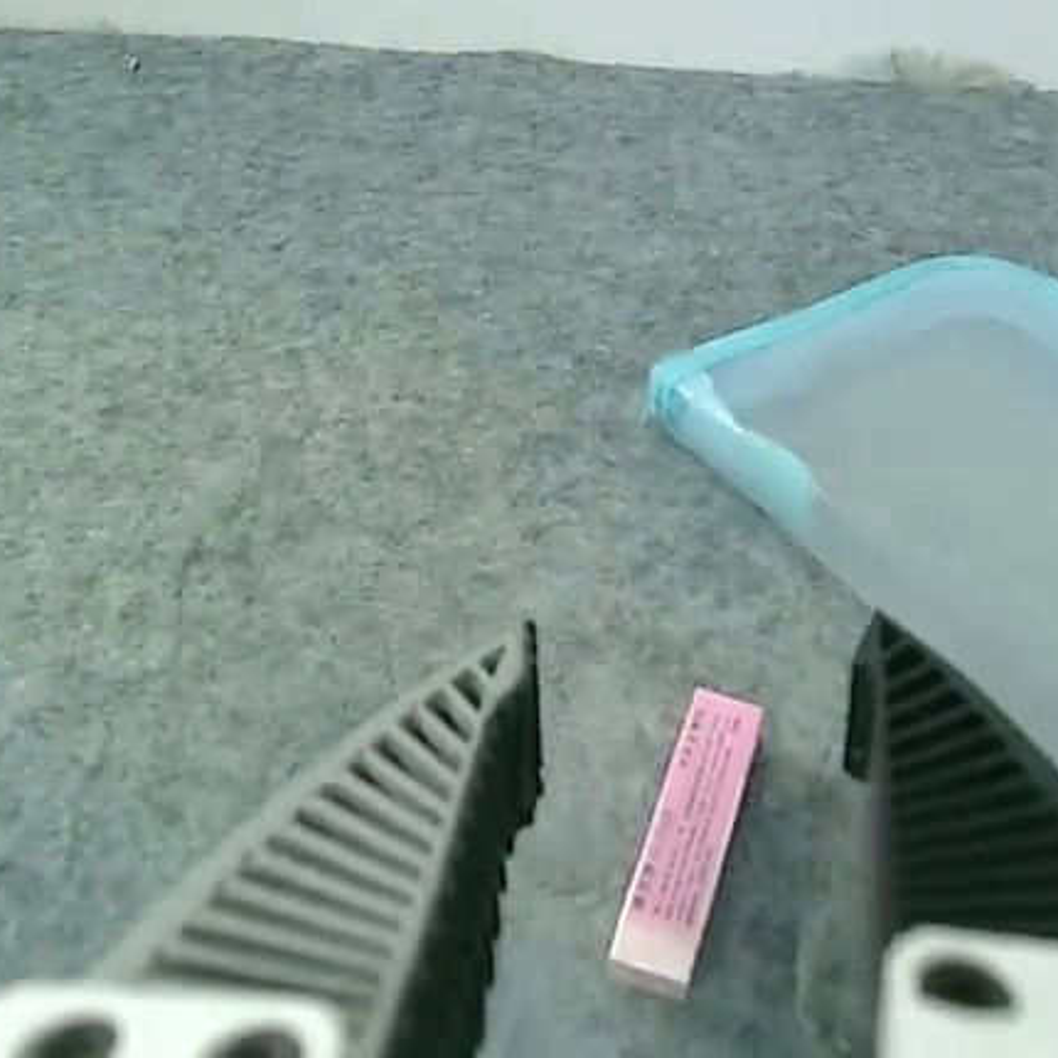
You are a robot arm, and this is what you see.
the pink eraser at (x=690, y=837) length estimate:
0.06 m
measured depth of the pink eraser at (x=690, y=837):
0.21 m
